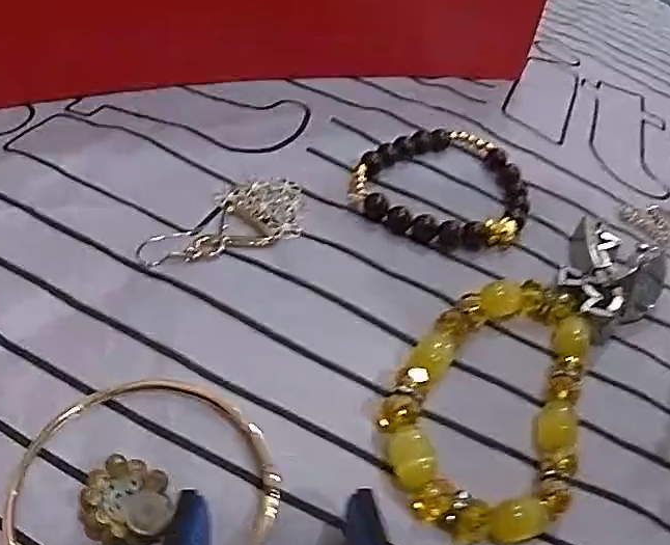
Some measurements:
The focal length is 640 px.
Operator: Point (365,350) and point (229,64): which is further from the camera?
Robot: point (229,64)
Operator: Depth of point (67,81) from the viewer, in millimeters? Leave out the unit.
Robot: 206
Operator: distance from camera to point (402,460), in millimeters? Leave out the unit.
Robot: 136
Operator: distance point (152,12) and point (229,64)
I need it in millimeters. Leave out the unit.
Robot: 37
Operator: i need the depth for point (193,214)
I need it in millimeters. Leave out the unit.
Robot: 181
